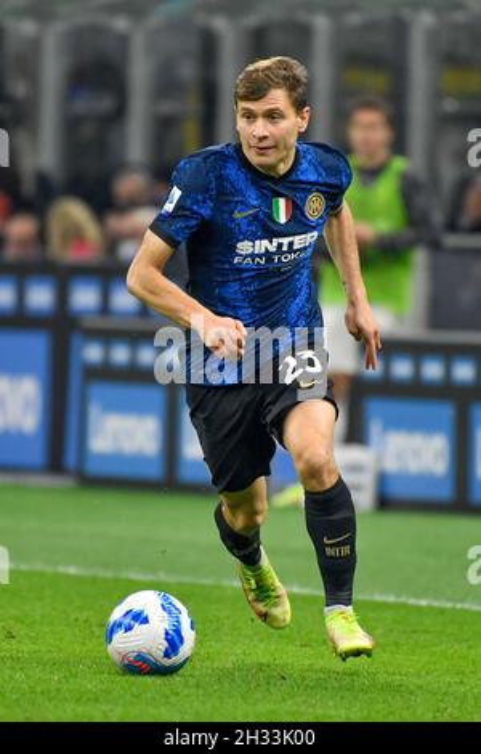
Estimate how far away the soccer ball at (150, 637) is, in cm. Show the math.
Opposite edges: (105, 633), (196, 633)
Actual size ≈ 31.9 cm
Apparent size = 196 − 105 = 91 px
Focal length ≈ 2220 px
Distance = focal length × actual size / apparent size = 2220 × 31.9 / 91 = 778.2 cm
